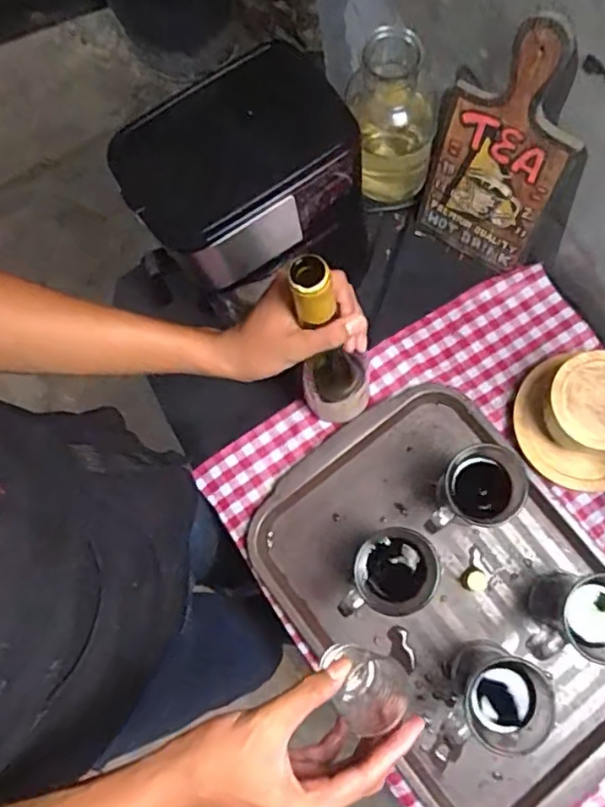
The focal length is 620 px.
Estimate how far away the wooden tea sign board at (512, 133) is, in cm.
64.9
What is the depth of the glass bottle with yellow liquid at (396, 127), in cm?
71.0
